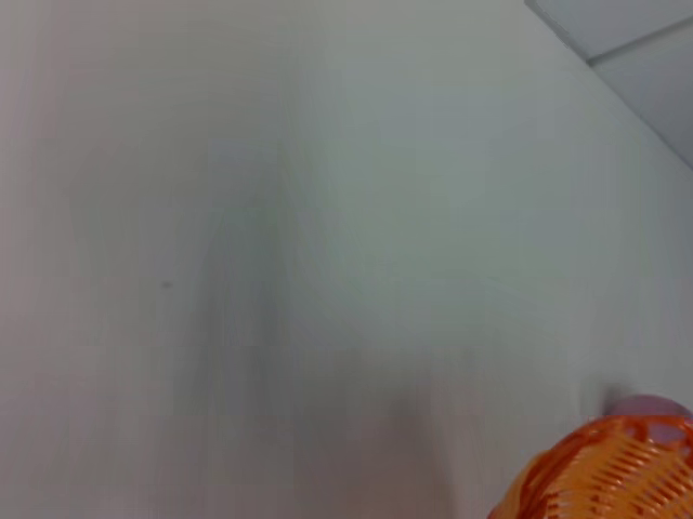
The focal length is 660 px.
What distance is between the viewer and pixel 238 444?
192mm

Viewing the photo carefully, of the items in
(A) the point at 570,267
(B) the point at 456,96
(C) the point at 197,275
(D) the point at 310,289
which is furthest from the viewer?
(A) the point at 570,267

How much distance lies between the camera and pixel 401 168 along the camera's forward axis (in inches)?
11.22

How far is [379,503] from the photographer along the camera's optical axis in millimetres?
231

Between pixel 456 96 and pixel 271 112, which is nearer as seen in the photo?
pixel 271 112

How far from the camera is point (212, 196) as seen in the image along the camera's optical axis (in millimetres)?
205

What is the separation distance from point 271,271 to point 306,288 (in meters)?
0.017

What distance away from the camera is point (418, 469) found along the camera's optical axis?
0.821 feet

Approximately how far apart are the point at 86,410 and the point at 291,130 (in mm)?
122

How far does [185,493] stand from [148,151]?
0.096 meters

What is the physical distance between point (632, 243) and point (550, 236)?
138mm

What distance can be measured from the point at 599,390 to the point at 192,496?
0.929 feet

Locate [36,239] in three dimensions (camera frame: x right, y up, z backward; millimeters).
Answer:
(-74, 6, -162)

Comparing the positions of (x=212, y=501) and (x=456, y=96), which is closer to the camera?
(x=212, y=501)

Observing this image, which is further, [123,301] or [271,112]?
[271,112]

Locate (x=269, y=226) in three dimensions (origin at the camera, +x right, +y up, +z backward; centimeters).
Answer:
(-2.3, 1.2, -22.0)

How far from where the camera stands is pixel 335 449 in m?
0.220

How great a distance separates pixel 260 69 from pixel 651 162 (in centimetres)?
44.0

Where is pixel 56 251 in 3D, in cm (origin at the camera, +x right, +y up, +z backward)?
(-7.0, 0.3, -16.5)

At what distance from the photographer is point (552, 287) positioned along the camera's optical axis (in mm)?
372

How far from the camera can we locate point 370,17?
0.293 m

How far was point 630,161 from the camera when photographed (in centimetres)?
52.3

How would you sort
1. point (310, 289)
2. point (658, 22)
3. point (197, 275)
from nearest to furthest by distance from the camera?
point (197, 275) < point (310, 289) < point (658, 22)
